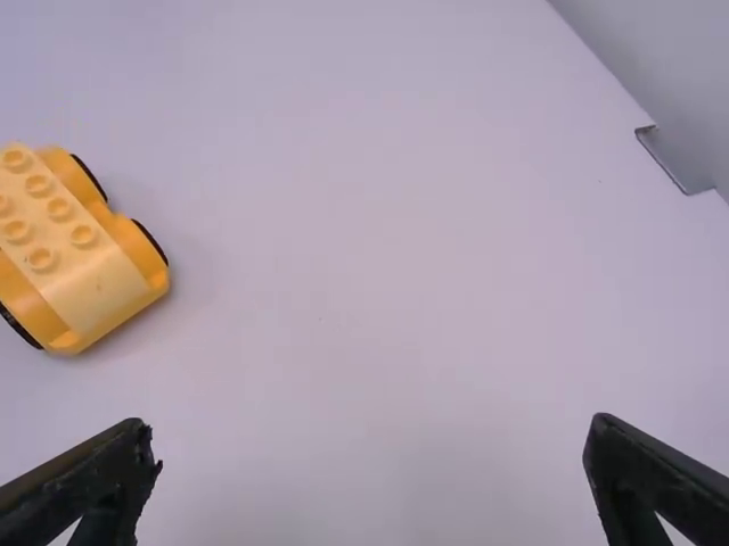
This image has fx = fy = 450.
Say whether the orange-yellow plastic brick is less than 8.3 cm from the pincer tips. no
